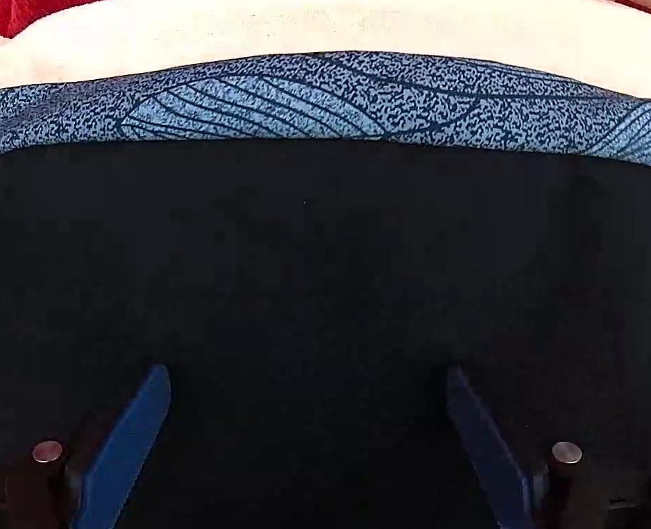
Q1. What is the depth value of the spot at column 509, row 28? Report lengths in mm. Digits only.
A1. 153

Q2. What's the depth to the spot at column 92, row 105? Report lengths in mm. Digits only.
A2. 148

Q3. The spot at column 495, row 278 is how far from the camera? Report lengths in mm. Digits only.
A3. 134

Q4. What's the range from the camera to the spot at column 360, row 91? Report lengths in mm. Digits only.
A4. 148

